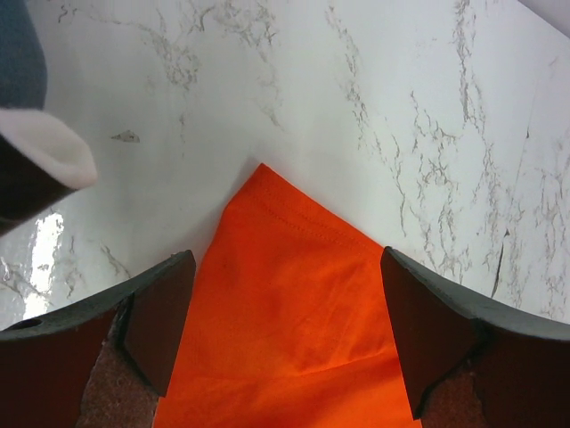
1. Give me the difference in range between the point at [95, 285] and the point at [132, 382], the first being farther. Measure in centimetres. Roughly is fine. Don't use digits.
seven centimetres
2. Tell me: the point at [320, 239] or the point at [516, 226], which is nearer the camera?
the point at [320, 239]
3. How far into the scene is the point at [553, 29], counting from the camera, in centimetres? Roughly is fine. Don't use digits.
twenty-eight centimetres
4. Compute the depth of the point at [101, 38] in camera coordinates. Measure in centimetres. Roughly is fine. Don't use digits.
fifteen centimetres
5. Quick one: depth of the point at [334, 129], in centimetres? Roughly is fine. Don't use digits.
twenty-one centimetres
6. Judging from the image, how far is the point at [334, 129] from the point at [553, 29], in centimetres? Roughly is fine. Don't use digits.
twenty-three centimetres
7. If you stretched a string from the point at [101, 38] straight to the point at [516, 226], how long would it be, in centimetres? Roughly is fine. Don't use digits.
thirty-three centimetres
